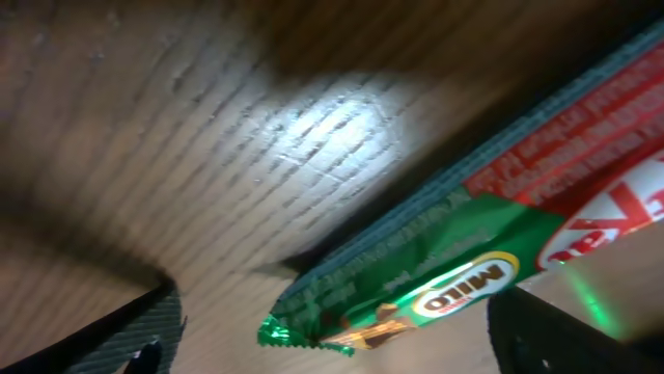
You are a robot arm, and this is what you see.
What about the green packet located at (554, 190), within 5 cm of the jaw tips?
no
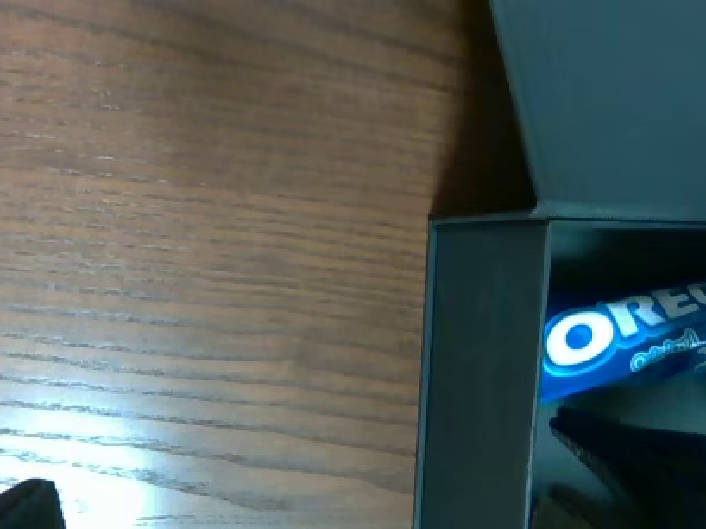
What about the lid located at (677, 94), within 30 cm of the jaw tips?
yes
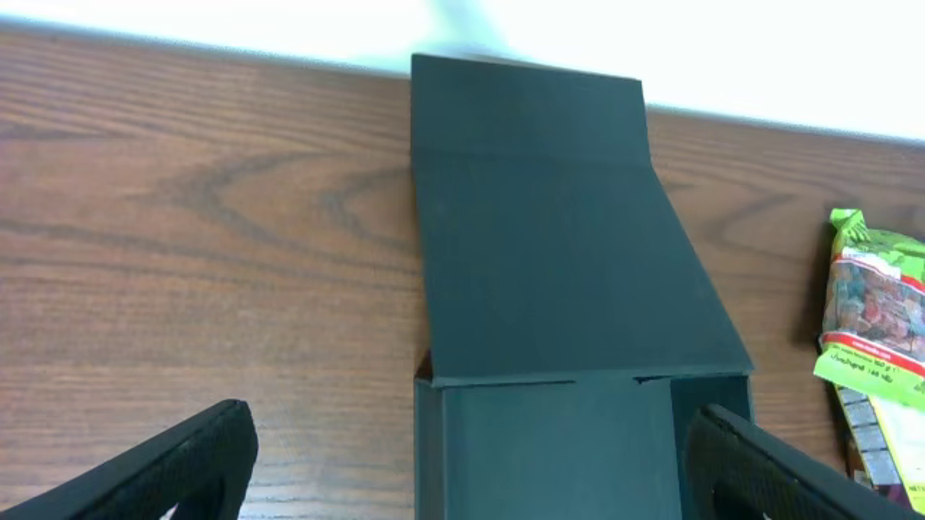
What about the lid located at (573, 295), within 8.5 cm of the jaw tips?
no
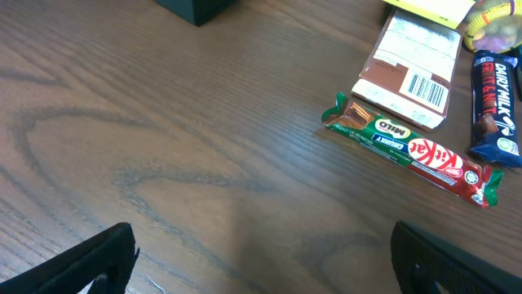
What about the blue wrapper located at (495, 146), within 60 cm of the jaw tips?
yes
